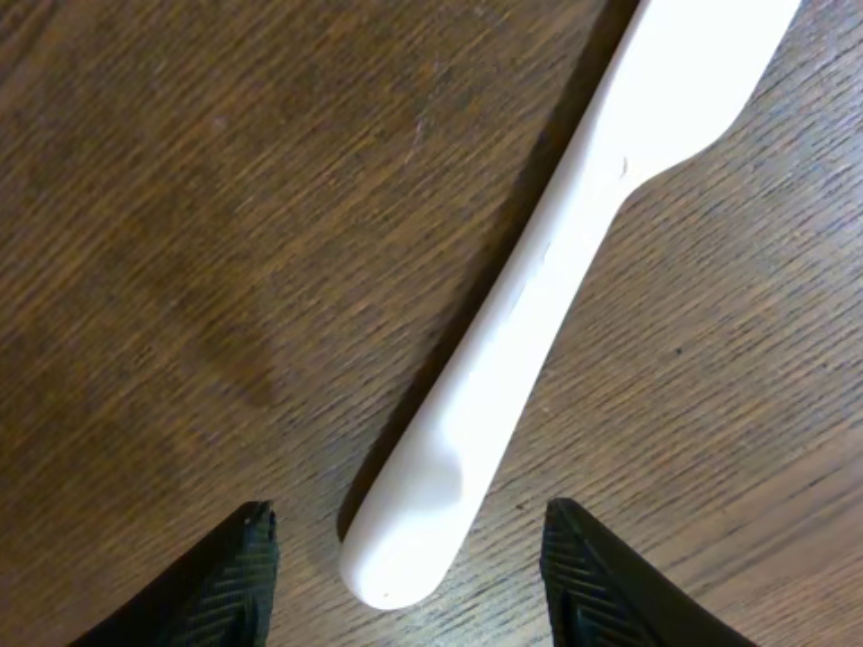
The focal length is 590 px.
Sideways adjustment for the white plastic utensil? Roughly is fine.
4 cm to the right.
Is the white plastic utensil beyond where the jaws end up after a 1 cm advance along their pointing direction?
Yep.
Please find the distance between the handle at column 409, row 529 and the gripper's fingertips. Roughly is fine.
About 2 cm.
In the eye-in-hand camera, how far vertically is the white plastic utensil from the gripper's approach line? Roughly is fine.
7 cm up.
